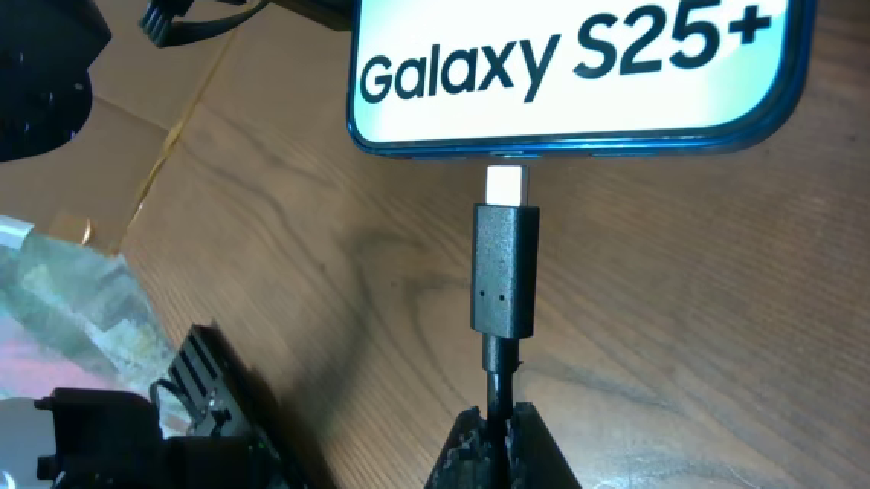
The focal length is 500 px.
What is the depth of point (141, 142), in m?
0.716
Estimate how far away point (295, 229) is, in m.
0.493
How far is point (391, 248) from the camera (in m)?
0.407
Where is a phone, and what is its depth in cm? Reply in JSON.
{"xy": [510, 77], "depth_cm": 7.3}
